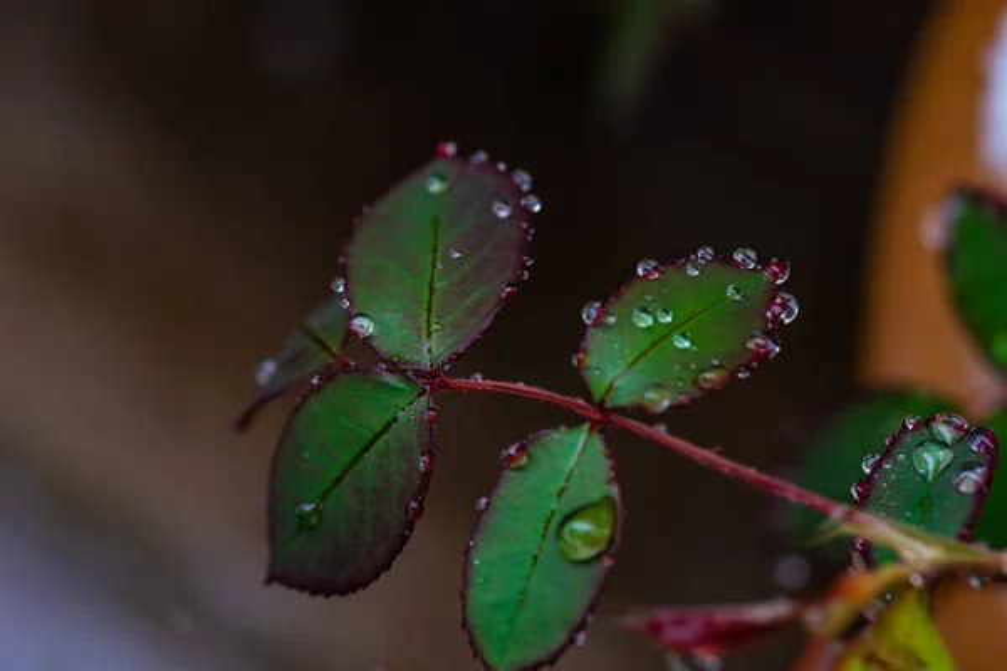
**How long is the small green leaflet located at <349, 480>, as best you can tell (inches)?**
0.8 in

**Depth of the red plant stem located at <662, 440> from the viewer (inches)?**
5.2 in

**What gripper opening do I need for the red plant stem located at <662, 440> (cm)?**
0.1 cm

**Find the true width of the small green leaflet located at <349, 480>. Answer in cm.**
1.4 cm

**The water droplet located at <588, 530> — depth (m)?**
0.132 m

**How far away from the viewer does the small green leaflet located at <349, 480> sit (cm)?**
13.6 cm

